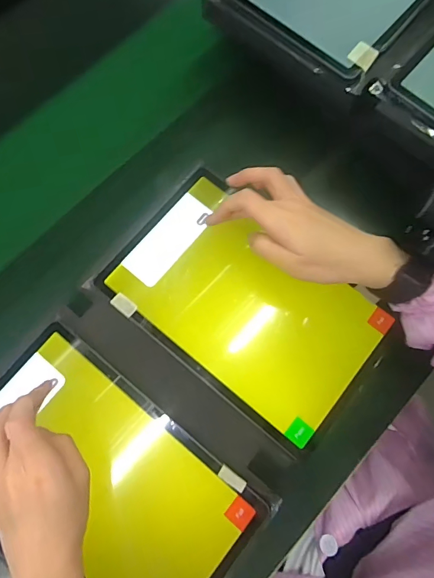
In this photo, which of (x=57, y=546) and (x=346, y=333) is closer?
(x=57, y=546)

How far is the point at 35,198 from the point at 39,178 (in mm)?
26

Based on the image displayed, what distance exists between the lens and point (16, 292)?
1.363 ft

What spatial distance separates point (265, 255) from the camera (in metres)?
0.32

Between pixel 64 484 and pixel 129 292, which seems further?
pixel 129 292

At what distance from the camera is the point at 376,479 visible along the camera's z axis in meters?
0.44

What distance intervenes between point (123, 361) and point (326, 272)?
0.20 meters

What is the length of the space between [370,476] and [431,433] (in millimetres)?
140

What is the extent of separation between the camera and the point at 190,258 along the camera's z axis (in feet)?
1.26

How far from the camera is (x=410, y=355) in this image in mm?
355

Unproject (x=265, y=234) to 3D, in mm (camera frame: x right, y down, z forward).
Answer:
(39, -44, 314)

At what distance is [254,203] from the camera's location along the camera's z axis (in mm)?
310

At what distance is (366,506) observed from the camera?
42.0cm

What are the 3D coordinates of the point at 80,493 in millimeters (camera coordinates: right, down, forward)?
(-103, 154, 293)

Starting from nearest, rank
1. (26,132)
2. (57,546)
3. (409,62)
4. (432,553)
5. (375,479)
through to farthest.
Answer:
1. (57,546)
2. (432,553)
3. (409,62)
4. (375,479)
5. (26,132)

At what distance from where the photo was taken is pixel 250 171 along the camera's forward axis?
33.3 centimetres

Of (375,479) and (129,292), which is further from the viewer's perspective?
(375,479)

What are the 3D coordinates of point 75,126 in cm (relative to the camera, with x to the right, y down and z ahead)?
(-18.2, -20.9, 50.3)

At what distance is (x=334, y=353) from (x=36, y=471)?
25.6 centimetres

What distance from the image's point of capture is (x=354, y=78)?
13.91 inches

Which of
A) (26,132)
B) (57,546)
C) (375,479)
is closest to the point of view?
(57,546)

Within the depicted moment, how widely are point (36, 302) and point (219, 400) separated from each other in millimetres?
221

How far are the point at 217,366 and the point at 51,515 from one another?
0.17 metres
